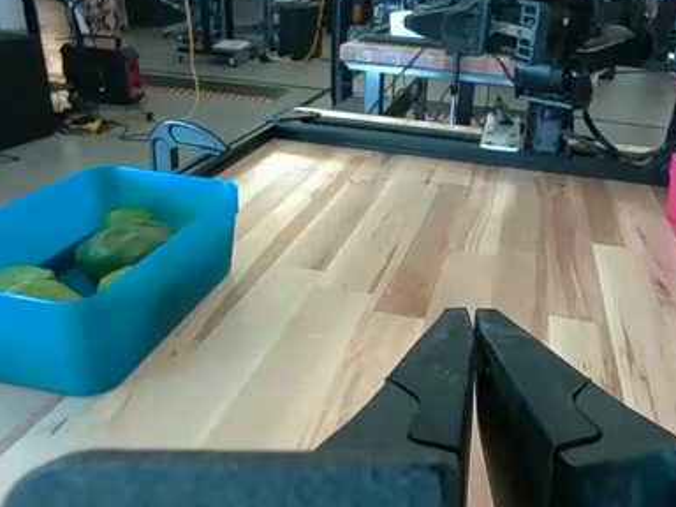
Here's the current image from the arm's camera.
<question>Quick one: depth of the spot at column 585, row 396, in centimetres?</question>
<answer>6.6cm or so.</answer>
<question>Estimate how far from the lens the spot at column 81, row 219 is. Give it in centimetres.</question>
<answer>Looks like 47.1cm.</answer>
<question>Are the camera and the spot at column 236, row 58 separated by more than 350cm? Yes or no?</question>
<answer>Yes.</answer>
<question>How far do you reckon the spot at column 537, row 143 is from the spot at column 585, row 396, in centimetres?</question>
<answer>~69.3cm</answer>
